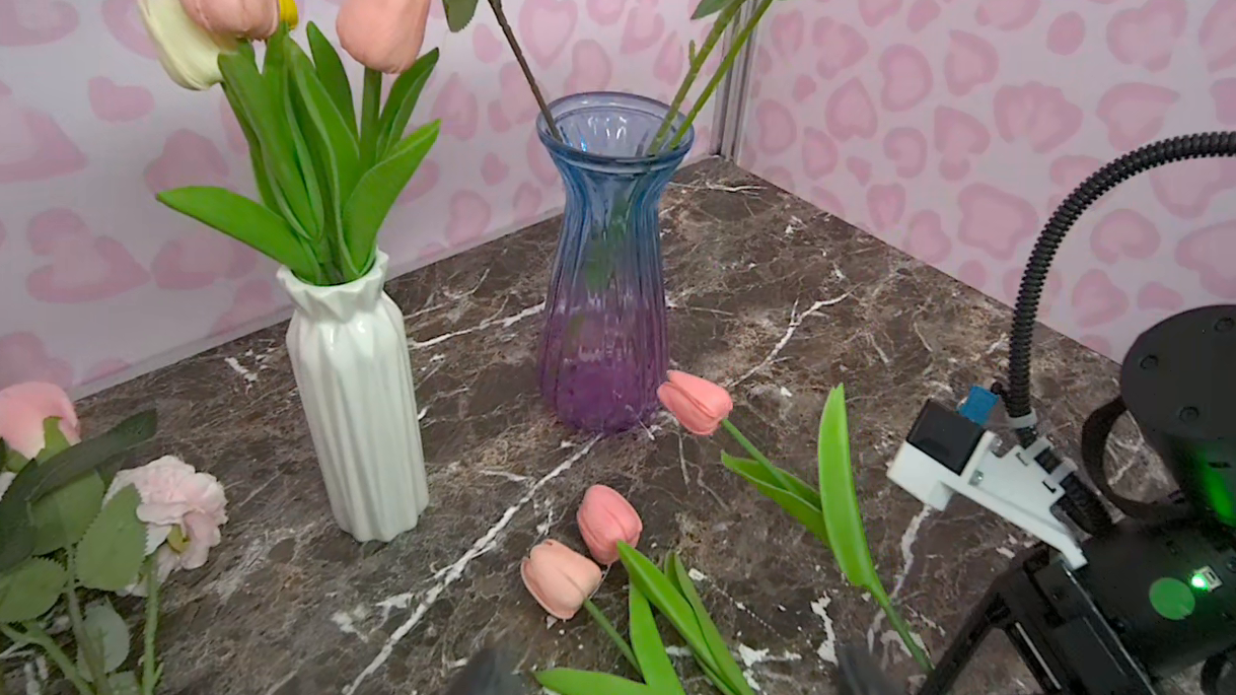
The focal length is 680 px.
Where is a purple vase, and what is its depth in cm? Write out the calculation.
Pixel: (601, 354)
Edges: (614, 92), (614, 431)
Size in the image = 431 - 92 = 339 px
True size: about 23.4 cm
Depth = focal length * true size / size in the image = 680 * 23.4 / 339 = 46.9 cm
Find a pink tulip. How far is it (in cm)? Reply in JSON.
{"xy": [384, 11], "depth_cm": 27.2}
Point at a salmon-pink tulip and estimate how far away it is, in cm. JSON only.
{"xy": [682, 396], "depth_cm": 44.0}
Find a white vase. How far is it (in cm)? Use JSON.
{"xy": [344, 333], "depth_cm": 35.6}
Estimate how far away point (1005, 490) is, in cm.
33.2
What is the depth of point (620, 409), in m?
0.516
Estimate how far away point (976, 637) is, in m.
0.323
